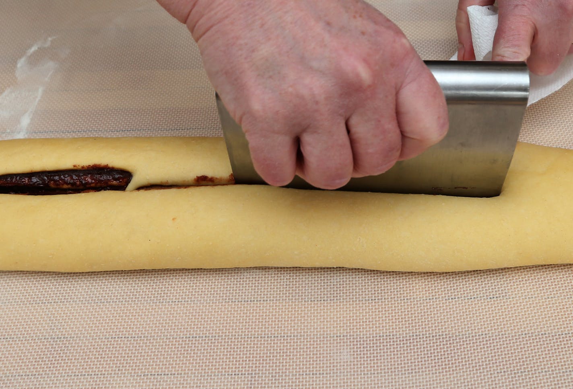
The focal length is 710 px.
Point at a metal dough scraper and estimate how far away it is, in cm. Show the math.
Pixel: (457, 152)
Endpoints: (235, 180), (521, 118)
Size in pixels = √((521 - 235)² + (180 - 118)²) = 293 px
Actual size ≈ 14.3 cm
Depth = focal length × actual size / size in pixels = 710 × 14.3 / 293 = 34.7 cm
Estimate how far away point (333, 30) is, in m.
0.29
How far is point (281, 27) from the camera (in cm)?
28.8
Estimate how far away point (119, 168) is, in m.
0.40
